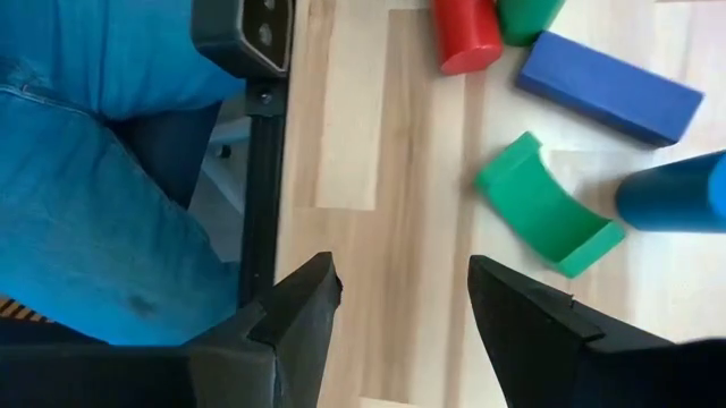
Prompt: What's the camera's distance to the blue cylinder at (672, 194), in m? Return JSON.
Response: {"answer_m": 0.137}

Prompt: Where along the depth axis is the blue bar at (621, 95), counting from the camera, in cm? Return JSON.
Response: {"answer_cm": 16.5}

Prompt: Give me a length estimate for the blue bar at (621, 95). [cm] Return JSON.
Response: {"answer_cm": 7.4}

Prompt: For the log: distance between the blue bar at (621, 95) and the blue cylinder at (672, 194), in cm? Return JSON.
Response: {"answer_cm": 5.3}

